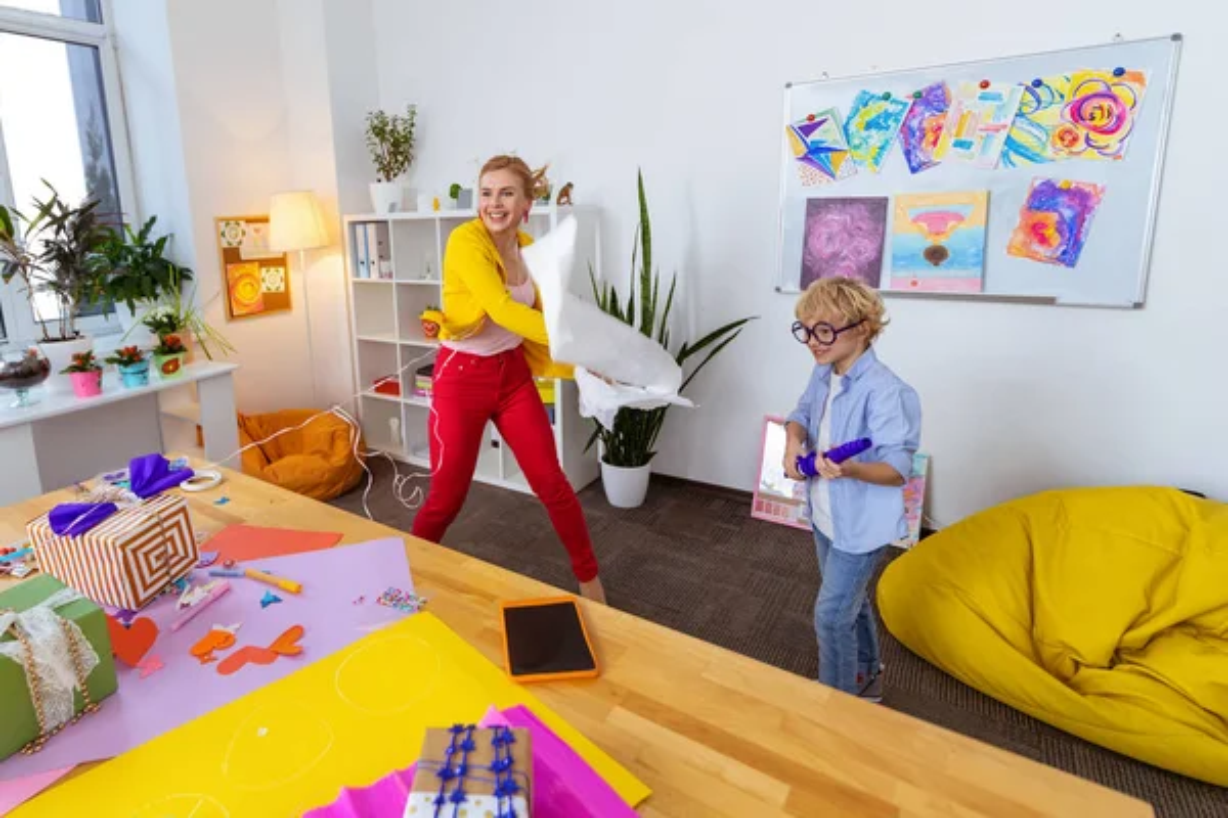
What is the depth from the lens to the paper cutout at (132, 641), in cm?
113.9
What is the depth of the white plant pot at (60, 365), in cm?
294.9
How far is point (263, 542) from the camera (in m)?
1.470
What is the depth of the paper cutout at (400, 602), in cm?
125.8
